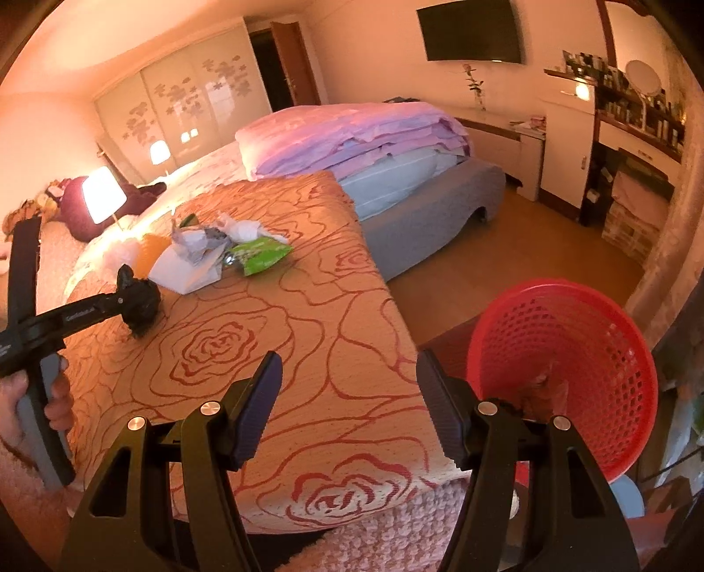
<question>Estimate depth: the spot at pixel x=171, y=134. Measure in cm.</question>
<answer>It's roughly 257.1 cm from the lens.</answer>
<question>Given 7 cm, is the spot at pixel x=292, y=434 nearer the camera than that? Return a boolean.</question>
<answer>False</answer>
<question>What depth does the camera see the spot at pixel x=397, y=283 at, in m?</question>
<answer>The spot at pixel x=397, y=283 sits about 1.028 m away.</answer>
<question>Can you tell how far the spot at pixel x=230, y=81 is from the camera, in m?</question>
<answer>It's about 2.510 m away.</answer>
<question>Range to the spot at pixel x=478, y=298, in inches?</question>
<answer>It's about 35.4 in away.</answer>
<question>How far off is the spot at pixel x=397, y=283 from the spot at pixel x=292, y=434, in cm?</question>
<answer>~92.6 cm</answer>
